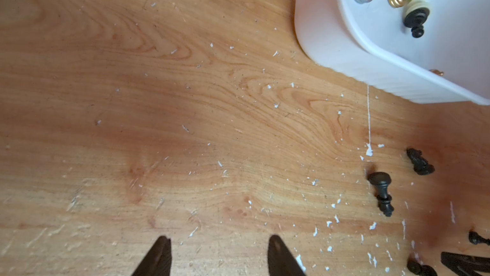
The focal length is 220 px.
Operator: How far forward of the tool tip is the small black pawn seen at (426, 272), along the tool axis? A rough figure will do. Write numbers in words.
Robot: eight centimetres
Operator: How much higher or lower than the tool line is the small black pawn seen at (426, 272), as seen by the wrist camera? A rough figure will do. Write numbers in words.
Robot: sixteen centimetres down
Operator: how far sideways is the small black pawn seen at (426, 272) from the tool tip
A rough figure will do. Write numbers in words.
Robot: twenty-four centimetres right
